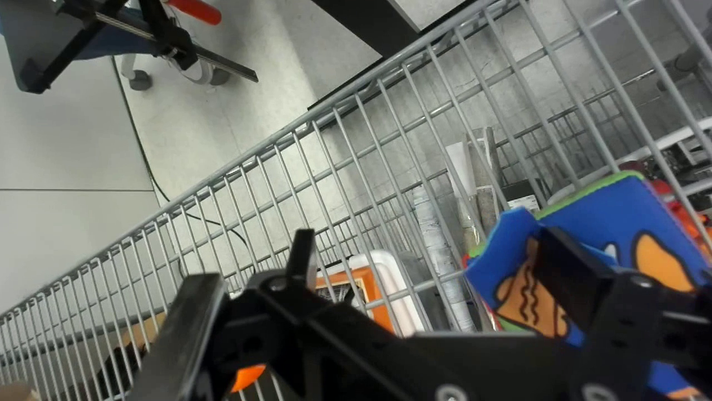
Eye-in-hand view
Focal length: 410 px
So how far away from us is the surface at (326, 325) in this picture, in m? 0.092 metres.
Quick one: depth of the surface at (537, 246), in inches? The depth is 6.5 inches.
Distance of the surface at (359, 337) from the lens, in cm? Somewhere near 8.8 centimetres.
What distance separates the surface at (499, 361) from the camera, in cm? 8.9 centimetres, roughly.
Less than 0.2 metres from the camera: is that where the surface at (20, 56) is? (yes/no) No
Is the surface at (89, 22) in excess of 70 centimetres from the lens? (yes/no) No
